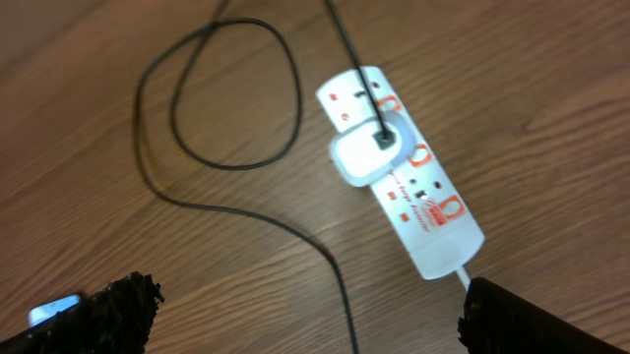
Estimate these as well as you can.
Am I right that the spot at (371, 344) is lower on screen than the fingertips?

Yes.

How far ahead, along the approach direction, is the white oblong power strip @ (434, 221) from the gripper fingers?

0.167m along the approach axis.

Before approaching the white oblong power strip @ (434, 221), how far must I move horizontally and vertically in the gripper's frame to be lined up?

Go 0.106m to the right and 0.082m down.

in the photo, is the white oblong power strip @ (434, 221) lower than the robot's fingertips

No.

